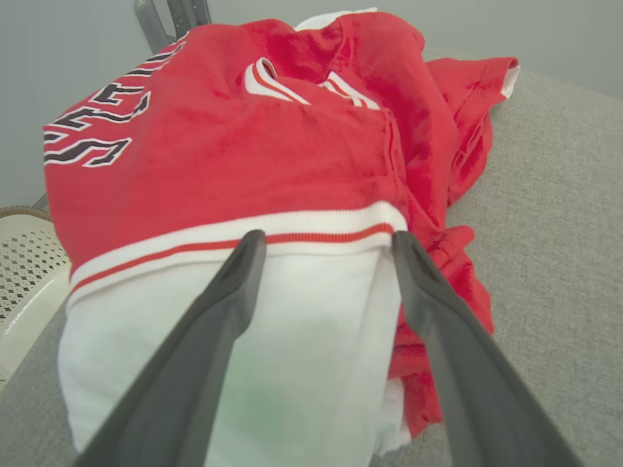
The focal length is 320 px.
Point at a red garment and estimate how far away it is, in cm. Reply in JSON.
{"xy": [266, 106], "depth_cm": 14.3}
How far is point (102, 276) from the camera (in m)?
0.112
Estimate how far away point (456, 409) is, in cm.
6.1
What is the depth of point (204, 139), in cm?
13.7
